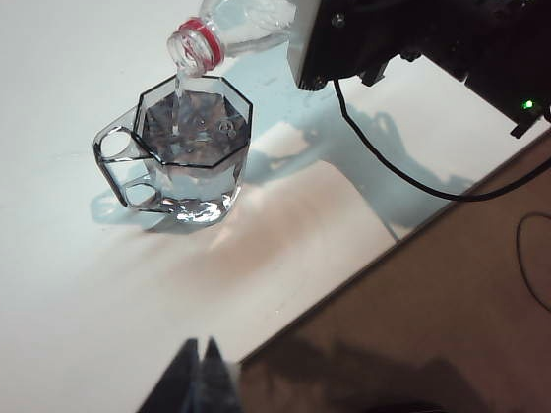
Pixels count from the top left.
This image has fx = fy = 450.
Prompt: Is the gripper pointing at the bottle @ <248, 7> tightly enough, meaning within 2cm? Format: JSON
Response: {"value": false}

